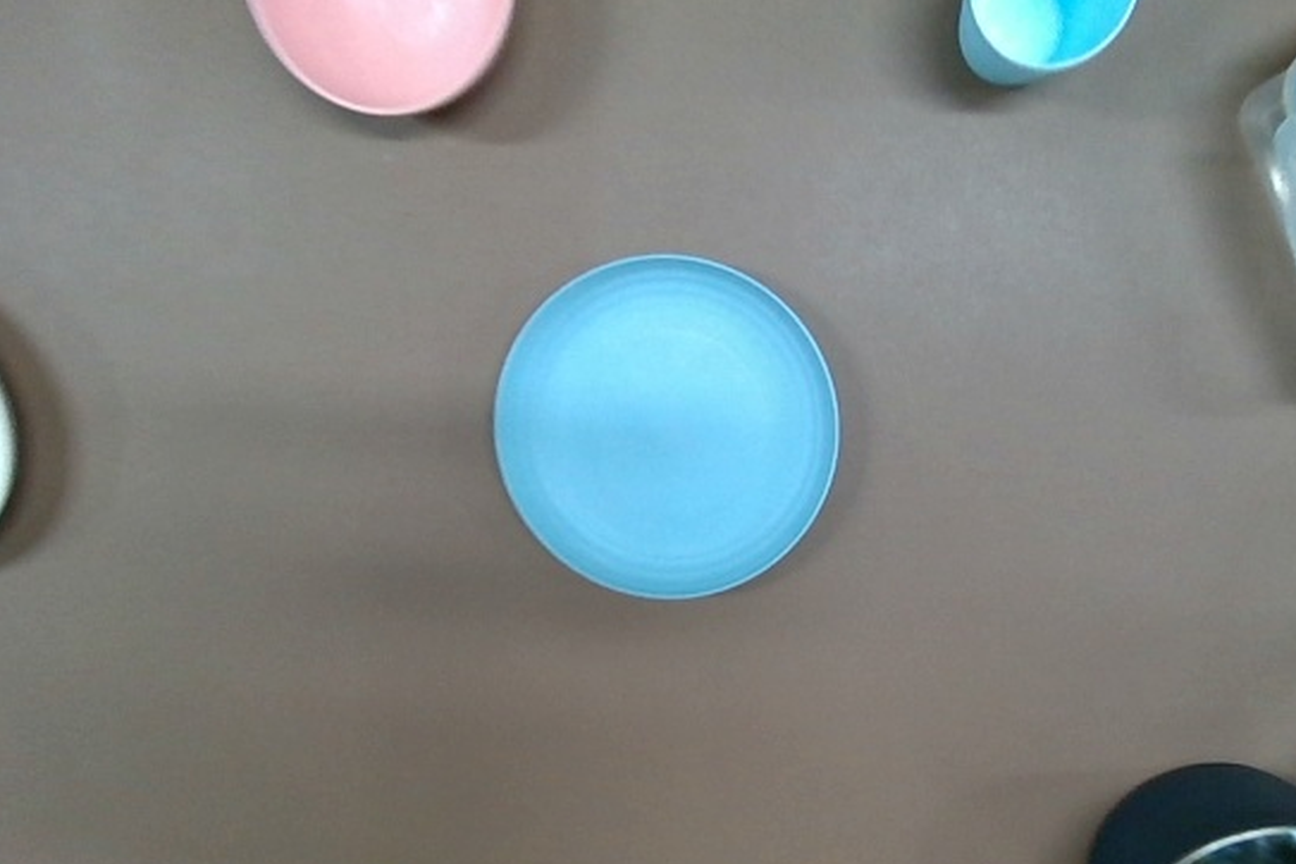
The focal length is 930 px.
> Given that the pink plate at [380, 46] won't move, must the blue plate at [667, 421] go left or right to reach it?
left
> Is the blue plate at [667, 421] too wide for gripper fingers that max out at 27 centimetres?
no
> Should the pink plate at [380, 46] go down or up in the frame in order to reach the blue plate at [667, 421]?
down
